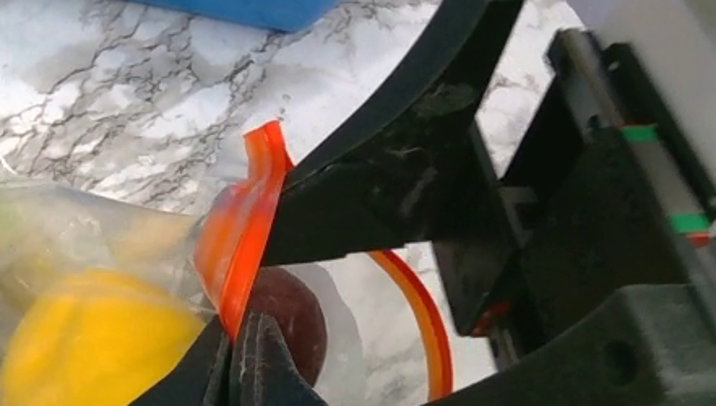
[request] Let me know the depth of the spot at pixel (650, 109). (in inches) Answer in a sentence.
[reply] In camera coordinates, the spot at pixel (650, 109) has a depth of 6.4 inches.
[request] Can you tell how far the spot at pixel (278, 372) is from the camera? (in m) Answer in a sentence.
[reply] The spot at pixel (278, 372) lies at roughly 0.105 meters from the camera.
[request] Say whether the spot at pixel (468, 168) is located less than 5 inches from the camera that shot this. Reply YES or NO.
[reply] NO
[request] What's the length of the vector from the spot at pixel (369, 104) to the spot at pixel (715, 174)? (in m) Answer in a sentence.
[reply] The straight-line distance between the spot at pixel (369, 104) and the spot at pixel (715, 174) is 0.092 meters.
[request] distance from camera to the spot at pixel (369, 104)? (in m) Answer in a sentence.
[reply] The z-distance from the camera to the spot at pixel (369, 104) is 0.209 meters.
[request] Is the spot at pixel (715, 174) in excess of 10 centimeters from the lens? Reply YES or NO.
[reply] YES
